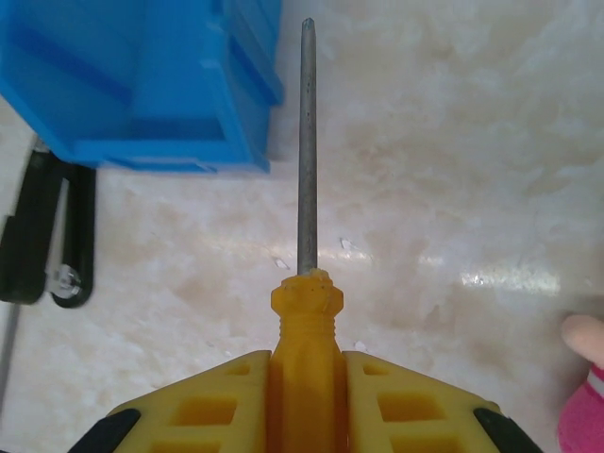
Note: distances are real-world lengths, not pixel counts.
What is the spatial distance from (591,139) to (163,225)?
0.315 metres

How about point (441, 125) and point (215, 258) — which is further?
point (215, 258)

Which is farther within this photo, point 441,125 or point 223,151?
point 441,125

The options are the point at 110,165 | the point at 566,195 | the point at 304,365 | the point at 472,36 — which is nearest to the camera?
the point at 304,365

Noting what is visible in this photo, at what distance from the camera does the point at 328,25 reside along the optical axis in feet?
0.937

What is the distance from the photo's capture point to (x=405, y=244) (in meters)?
0.260

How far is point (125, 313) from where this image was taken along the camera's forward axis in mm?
311

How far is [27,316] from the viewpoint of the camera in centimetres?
33.6

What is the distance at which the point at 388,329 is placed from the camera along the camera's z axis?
10.18 inches

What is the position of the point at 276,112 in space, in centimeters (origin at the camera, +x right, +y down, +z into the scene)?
(-2.0, -9.2, 29.0)

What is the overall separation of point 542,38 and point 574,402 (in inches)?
9.14

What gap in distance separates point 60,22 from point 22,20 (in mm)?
29

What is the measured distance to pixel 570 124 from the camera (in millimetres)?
241

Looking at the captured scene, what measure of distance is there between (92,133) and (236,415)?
28.5 cm

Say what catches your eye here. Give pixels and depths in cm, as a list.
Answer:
- screwdriver (304, 217): 11.3 cm
- bin (142, 85): 32.0 cm

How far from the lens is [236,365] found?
0.267ft

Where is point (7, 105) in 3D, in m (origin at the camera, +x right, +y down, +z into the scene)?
(-0.289, -0.123, 0.360)

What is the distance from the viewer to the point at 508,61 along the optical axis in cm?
25.2
